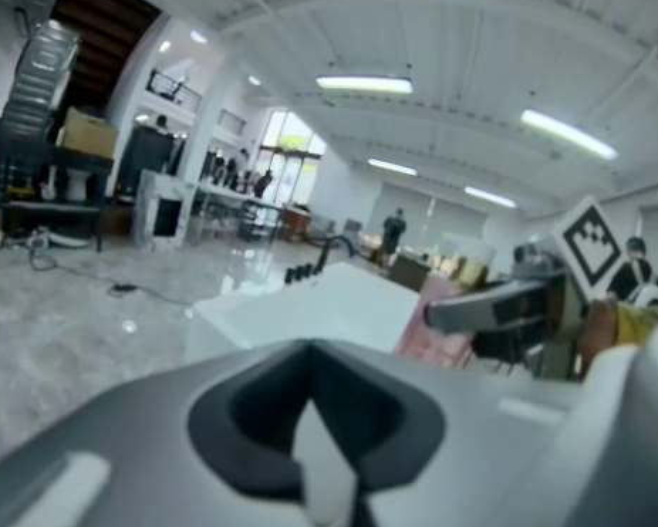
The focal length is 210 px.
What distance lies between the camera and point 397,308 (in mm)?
1535

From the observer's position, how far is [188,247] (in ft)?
7.545

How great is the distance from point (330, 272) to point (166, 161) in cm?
250.6

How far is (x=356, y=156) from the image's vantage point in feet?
15.020

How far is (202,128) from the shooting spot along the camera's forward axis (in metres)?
2.034

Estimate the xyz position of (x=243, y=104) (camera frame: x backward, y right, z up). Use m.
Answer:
(-5.318, -2.635, 5.009)

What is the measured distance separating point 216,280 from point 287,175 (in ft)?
13.424

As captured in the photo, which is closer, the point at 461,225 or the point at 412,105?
the point at 412,105

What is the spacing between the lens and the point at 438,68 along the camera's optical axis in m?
1.679

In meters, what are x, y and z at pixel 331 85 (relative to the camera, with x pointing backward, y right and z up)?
(-2.145, 0.085, 2.202)

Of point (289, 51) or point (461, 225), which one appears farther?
point (461, 225)

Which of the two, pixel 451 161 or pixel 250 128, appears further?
pixel 250 128

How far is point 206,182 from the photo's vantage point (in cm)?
255.2

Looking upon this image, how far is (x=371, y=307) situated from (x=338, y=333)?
12.14 inches

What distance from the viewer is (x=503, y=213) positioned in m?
4.235

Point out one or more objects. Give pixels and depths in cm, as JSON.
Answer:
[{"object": "bathtub", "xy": [309, 304], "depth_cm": 120.6}]

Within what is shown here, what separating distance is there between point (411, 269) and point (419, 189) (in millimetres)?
3036

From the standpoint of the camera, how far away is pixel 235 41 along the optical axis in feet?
5.608
